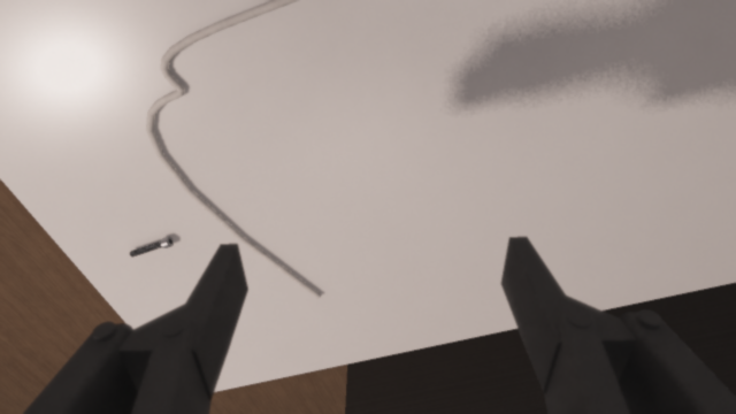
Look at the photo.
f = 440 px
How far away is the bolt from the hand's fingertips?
Looks like 16.4 cm.

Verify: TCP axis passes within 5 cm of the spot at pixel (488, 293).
Nope

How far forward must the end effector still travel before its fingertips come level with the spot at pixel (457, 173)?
9.6 cm from the fingertips.

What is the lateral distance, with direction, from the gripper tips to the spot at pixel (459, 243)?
Maybe 5.0 cm to the right.

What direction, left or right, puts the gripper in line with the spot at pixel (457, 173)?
Looks like right.

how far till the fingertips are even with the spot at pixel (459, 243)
9.6 cm more.

